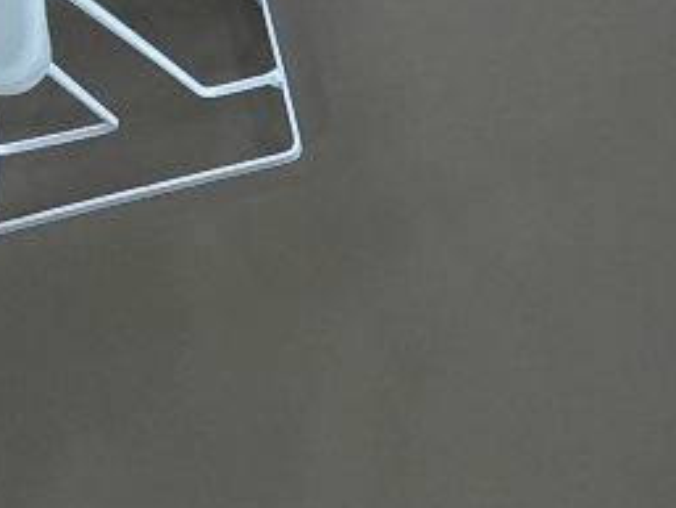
Let me check the distance from the spot at pixel x=85, y=272 to the spot at pixel x=82, y=390. Give it in centimeters.
Answer:
4.0
please estimate depth for the spot at pixel x=82, y=390
Give it in centimeters.
Answer:
41.4
Estimate the real-world distance between the spot at pixel x=579, y=314 and the spot at pixel x=177, y=1. Give it in centimeters.
Answer:
17.3
Find the distance between the spot at pixel x=556, y=314 and the camera. Give it in centimeters.
Answer:
41.1
Checking: how far is the spot at pixel x=532, y=101 from the spot at pixel x=556, y=314, in centimeters?
Answer:
7.3
